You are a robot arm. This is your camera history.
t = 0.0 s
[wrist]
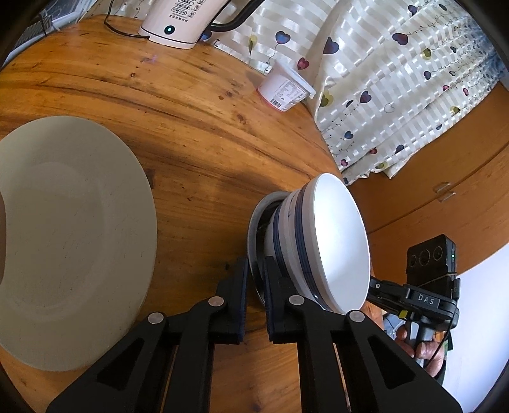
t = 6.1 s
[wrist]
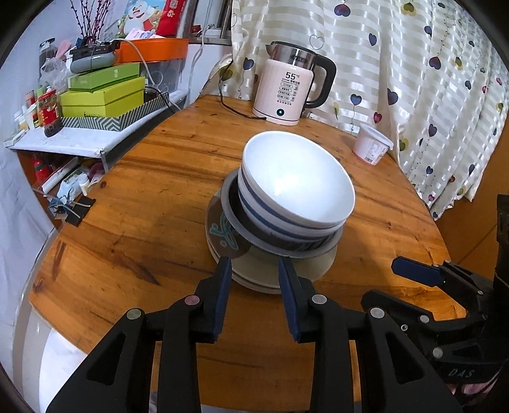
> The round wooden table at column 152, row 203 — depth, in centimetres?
23.3 centimeters
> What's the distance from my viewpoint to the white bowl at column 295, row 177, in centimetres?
21.1 centimeters
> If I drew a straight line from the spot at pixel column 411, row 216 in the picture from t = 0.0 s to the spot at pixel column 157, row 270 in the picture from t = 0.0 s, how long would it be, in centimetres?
107.0 centimeters
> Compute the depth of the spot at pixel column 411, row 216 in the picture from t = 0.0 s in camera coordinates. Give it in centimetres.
74.8 centimeters
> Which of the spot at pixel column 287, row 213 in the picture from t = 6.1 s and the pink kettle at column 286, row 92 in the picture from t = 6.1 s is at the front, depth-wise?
The spot at pixel column 287, row 213 in the picture from t = 6.1 s
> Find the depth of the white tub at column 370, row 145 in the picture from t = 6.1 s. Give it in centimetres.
44.4 centimeters
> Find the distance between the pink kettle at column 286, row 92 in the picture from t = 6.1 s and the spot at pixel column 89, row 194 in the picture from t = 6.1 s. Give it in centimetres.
49.5 centimeters
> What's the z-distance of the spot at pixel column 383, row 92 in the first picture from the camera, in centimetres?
59.6 centimeters
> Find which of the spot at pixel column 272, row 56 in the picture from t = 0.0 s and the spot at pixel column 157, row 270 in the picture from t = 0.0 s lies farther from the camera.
The spot at pixel column 272, row 56 in the picture from t = 0.0 s
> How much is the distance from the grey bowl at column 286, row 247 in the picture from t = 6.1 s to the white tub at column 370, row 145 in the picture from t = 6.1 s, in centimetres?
46.8 centimeters
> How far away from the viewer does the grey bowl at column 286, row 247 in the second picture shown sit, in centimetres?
15.4 centimeters
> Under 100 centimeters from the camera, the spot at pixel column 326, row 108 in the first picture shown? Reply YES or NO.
YES
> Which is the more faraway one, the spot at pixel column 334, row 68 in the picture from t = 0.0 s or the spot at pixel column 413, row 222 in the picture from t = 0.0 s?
The spot at pixel column 413, row 222 in the picture from t = 0.0 s
